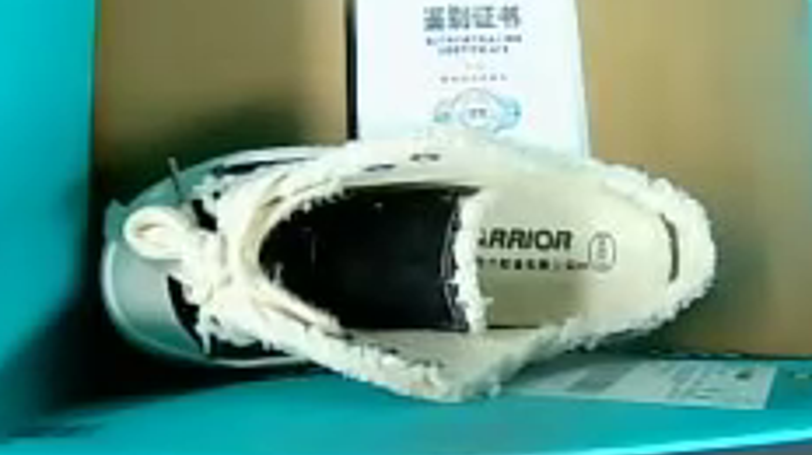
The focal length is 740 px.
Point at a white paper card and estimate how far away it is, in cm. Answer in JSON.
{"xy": [463, 47], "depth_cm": 34.6}
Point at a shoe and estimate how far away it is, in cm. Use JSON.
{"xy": [432, 264], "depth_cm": 26.4}
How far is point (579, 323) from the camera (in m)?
0.29
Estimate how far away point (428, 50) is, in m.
0.35
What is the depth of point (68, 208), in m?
0.31
